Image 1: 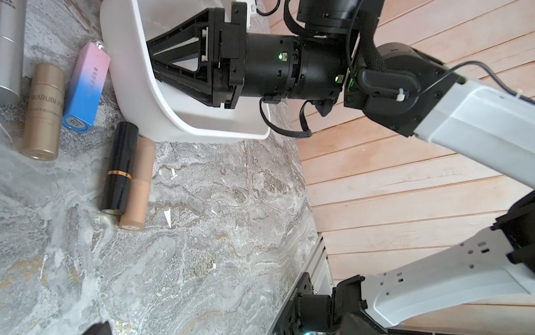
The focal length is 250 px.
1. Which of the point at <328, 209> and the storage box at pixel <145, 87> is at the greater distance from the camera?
The point at <328, 209>.
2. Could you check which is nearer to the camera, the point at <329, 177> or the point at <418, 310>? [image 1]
The point at <418, 310>.
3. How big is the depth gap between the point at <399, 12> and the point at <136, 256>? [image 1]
45.7 centimeters.
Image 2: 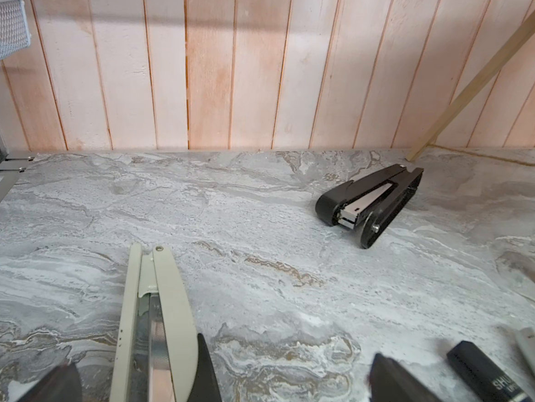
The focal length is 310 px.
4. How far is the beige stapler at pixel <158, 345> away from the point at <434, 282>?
24.4 centimeters.
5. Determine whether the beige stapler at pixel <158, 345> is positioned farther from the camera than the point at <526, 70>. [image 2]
No.
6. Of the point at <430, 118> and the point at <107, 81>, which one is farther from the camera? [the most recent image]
The point at <430, 118>.
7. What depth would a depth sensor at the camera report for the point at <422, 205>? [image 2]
39.8 centimeters.
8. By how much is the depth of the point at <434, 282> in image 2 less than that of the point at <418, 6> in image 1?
35.4 centimeters.
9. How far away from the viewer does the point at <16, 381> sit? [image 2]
17.2 centimeters.
